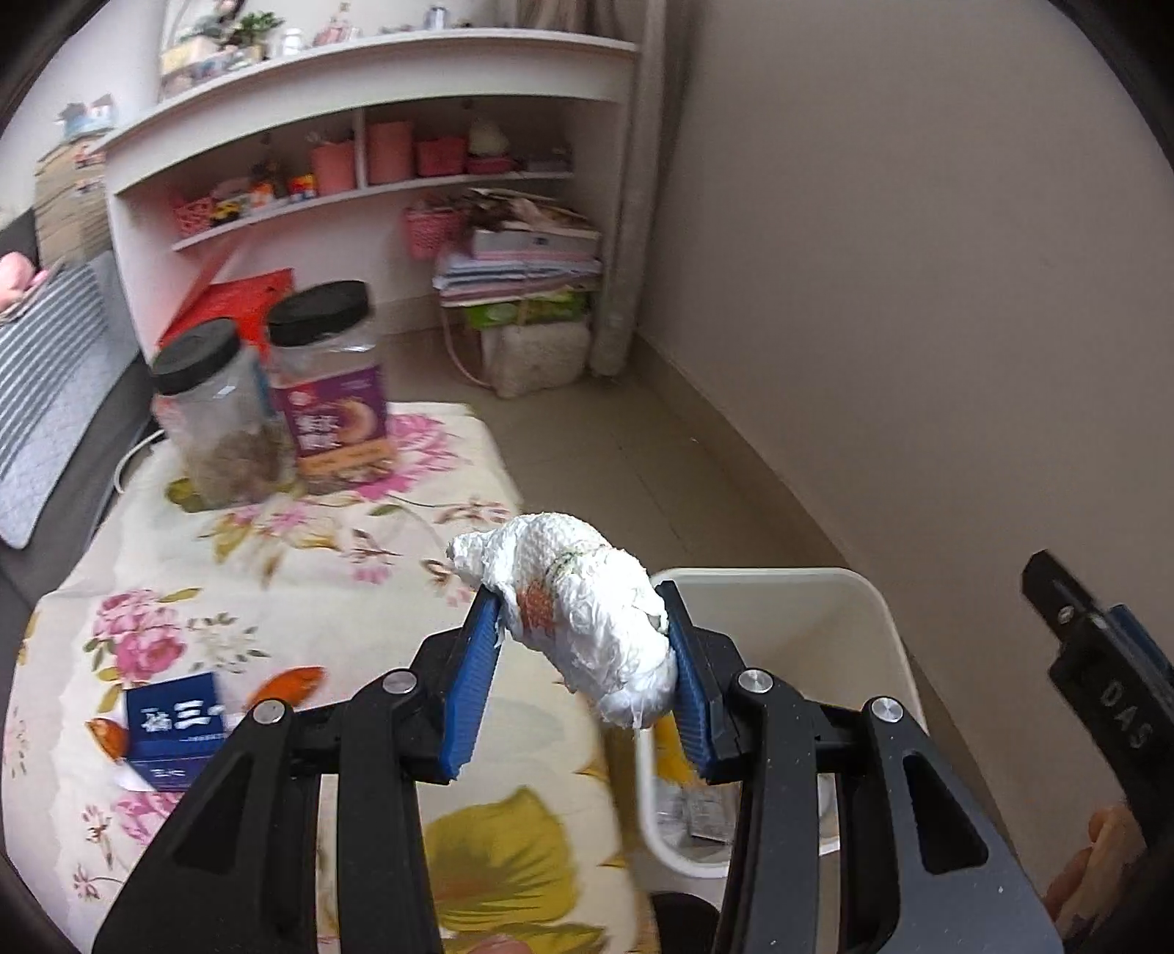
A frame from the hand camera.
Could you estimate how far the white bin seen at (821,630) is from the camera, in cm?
36.7 cm
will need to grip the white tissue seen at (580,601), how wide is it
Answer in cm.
3.1 cm
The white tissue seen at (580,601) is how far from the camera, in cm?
9.3 cm
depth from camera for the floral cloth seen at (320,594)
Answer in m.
0.295 m
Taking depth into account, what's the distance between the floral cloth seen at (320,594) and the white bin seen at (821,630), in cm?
43.3 cm
